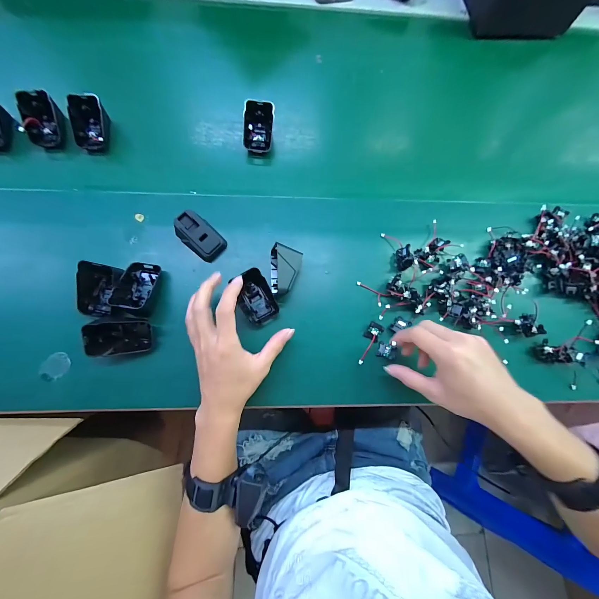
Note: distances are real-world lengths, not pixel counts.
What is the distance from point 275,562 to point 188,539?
124 mm

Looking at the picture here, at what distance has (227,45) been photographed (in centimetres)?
70.3

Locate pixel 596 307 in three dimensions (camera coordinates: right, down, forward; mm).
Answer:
(432, 12, 389)

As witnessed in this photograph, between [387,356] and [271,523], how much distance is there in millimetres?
323

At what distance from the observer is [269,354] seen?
1.048ft

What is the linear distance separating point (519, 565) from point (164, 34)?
1855mm

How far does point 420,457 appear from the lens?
0.476 meters

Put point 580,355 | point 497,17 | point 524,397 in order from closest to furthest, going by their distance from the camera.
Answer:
point 524,397 → point 580,355 → point 497,17

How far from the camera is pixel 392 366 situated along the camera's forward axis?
327 mm

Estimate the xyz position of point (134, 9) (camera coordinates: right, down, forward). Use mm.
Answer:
(-364, -640, 590)

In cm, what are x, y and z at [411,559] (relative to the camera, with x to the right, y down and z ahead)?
(12.6, 29.4, 30.2)

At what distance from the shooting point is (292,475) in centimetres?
43.3

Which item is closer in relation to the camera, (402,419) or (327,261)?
(327,261)

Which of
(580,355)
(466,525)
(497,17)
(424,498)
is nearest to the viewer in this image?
(580,355)

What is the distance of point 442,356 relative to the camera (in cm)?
27.3

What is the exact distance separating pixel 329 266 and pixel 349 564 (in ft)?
1.135

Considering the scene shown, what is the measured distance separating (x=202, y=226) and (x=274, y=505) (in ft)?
1.432

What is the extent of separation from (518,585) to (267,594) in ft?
3.494

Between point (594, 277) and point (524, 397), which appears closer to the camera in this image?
point (524, 397)

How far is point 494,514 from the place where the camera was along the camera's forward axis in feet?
2.534

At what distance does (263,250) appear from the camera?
0.384 metres

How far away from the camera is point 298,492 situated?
414 mm

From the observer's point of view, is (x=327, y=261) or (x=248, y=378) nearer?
(x=248, y=378)
